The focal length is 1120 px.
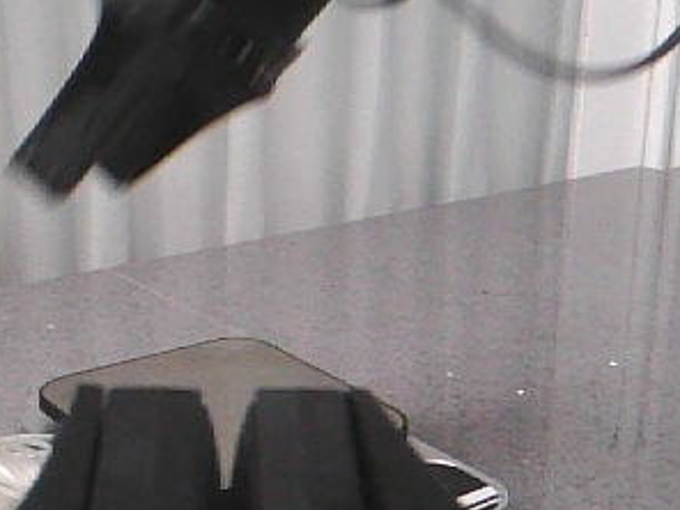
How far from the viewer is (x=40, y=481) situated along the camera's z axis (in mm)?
96

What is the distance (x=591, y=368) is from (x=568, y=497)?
170 millimetres

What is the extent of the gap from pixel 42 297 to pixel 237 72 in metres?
0.460

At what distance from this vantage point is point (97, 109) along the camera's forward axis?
0.353 metres

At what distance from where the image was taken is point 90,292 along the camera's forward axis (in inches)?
31.65

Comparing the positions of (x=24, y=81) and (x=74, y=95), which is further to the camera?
(x=24, y=81)

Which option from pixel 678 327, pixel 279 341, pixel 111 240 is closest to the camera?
pixel 279 341

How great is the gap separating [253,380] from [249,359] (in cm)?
2.8

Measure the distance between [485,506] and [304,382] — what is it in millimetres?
119

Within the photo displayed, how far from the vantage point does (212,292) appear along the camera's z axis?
0.814 m

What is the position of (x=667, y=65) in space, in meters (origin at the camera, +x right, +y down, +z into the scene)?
(0.356, -0.208, 1.272)

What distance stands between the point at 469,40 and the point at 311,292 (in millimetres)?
386

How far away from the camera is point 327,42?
0.997 meters

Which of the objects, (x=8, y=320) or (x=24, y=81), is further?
(x=24, y=81)

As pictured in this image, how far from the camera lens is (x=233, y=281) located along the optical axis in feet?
2.773

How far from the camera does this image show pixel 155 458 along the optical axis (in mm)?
102

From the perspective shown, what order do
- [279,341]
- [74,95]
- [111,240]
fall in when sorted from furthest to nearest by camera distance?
[111,240], [279,341], [74,95]

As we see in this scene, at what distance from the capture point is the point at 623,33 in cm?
123.8

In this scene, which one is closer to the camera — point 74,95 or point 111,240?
point 74,95

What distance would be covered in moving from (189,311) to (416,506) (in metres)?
0.689

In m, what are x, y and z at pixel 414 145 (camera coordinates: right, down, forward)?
(0.072, -0.106, 1.100)

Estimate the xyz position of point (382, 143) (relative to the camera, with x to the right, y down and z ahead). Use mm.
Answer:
(39, -103, 1047)

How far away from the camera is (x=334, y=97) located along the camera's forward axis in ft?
3.340
